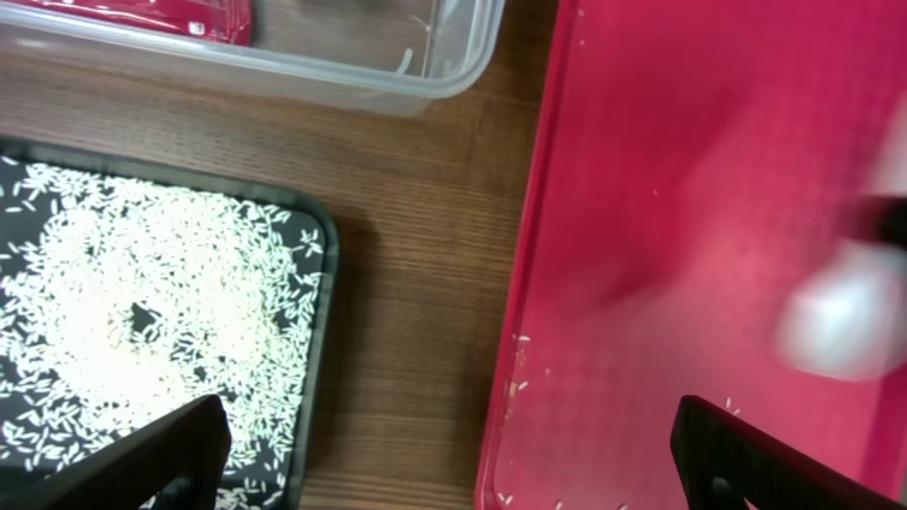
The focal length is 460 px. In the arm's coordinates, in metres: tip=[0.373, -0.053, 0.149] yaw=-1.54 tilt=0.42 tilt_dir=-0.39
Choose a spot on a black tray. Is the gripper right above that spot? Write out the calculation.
Black tray: at (26, 150)
Spot straight below the gripper: (400, 297)
Error right in the picture ≈ -0.173 m
Error up in the picture ≈ 0.073 m
Picture right, in the arm's axes = (cos(yaw), sin(yaw)) = (cos(-1.54), sin(-1.54)) = (0.031, -1.000)
Picture up, in the arm's axes = (-sin(yaw), cos(yaw)) = (1.000, 0.031)
Move = error right × picture right + error up × picture up = -0.173 × (0.031, -1.000) + 0.073 × (1.000, 0.031) = (0.068, 0.175) m
Target = tip + move = (0.373, -0.053) + (0.068, 0.175) = (0.441, 0.122) m
Distance to move = √(0.068² + 0.175²) = 0.188 m
Lined up (within 0.02 m)? 0.188 ≥ 0.02, so no
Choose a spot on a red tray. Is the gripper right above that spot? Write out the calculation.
Red tray: at (719, 98)
Spot straight below the gripper: (400, 297)
Error right in the picture ≈ 0.191 m
Error up in the picture ≈ 0.117 m
Picture right, in the arm's axes = (cos(yaw), sin(yaw)) = (cos(-1.54), sin(-1.54)) = (0.031, -1.000)
Picture up, in the arm's axes = (-sin(yaw), cos(yaw)) = (1.000, 0.031)
Move = error right × picture right + error up × picture up = 0.191 × (0.031, -1.000) + 0.117 × (1.000, 0.031) = (0.123, -0.187) m
Target = tip + move = (0.373, -0.053) + (0.123, -0.187) = (0.496, -0.240) m
Distance to move = √(0.123² + (-0.187)²) = 0.224 m
Lined up (within 0.02 m)? 0.224 ≥ 0.02, so no
